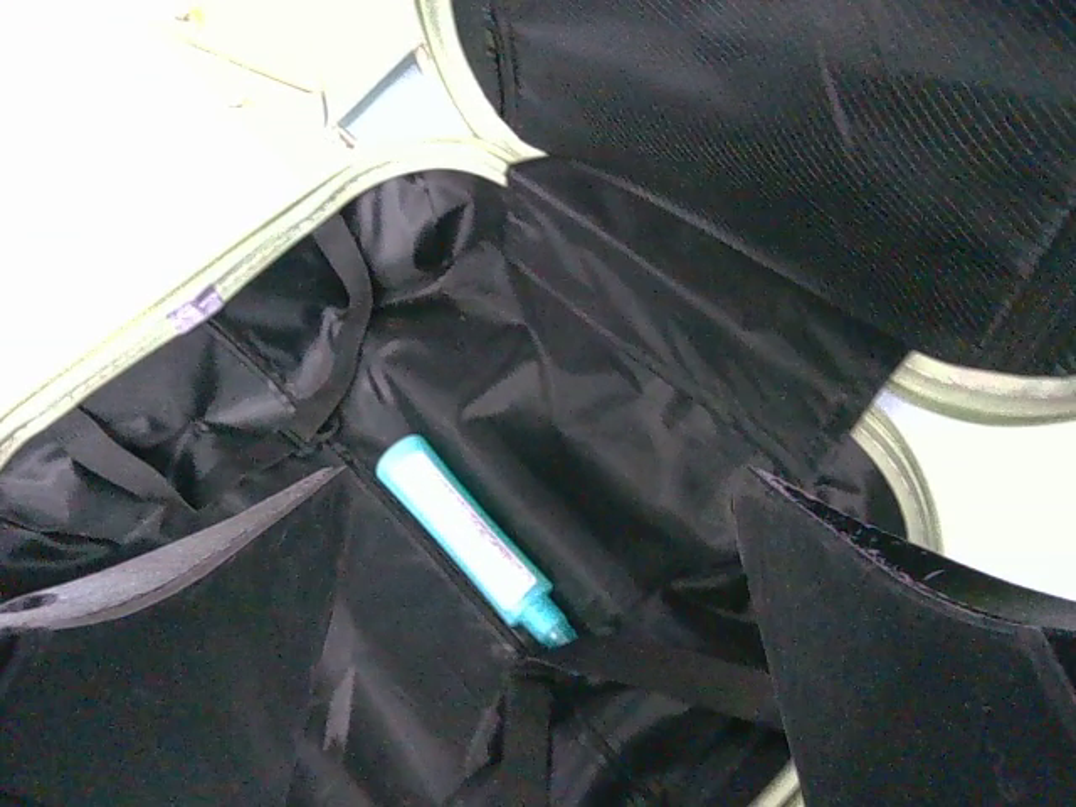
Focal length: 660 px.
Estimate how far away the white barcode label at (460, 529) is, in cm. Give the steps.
Actual span: about 11.6 cm
Edges: (398, 460), (522, 597)
Span in the image = sqrt((522 - 398)^2 + (597 - 460)^2) = 185 px
Distance = focal length * actual span / span in the image = 660 * 11.6 / 185 = 41.4 cm
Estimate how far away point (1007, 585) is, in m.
0.082
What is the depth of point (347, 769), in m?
0.350
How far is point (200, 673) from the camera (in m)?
0.085
